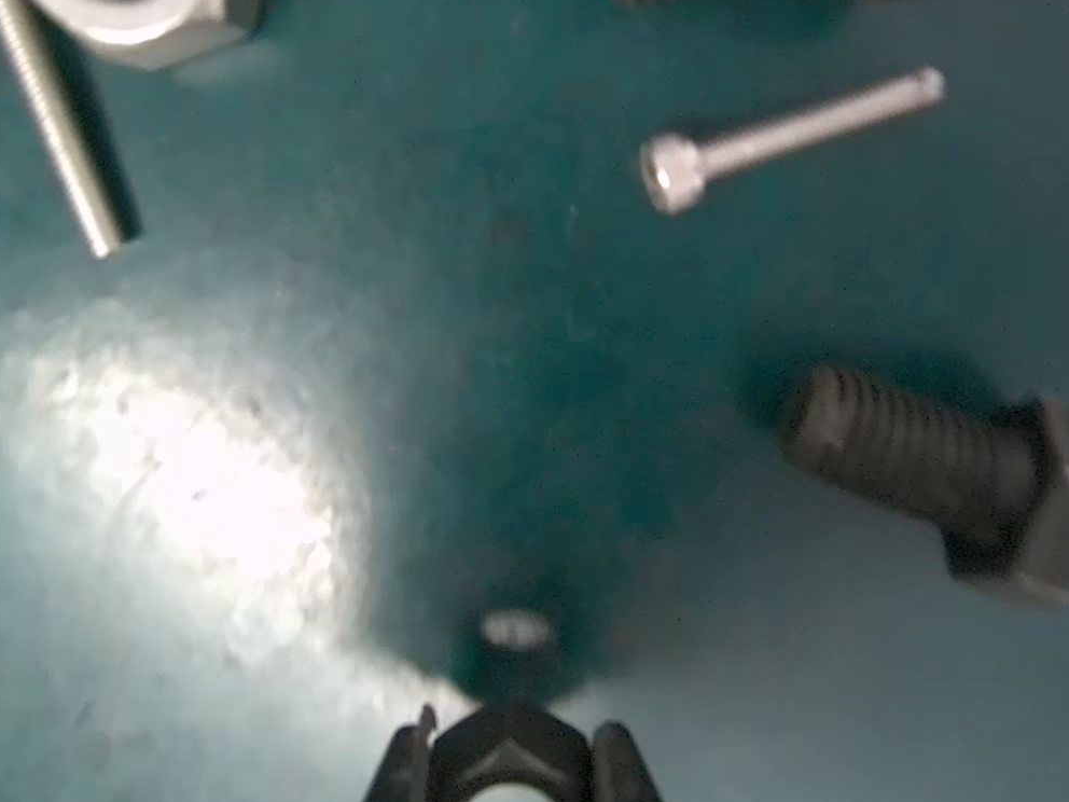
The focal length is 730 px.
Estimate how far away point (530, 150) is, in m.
0.09
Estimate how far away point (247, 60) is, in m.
0.09
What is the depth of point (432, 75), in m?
0.09
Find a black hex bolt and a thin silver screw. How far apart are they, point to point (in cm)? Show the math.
Black hex bolt: pixel (1017, 481), depth ≈ 8.3 cm
Thin silver screw: pixel (680, 163), depth ≈ 8.6 cm
Difference across the image ≈ 5.1 cm
Depth difference = 8.6 − 8.3 = 0.3 cm
Total distance = √(difference across the image² + depth difference²) = √(5.1² + 0.3²) = 5.1 cm
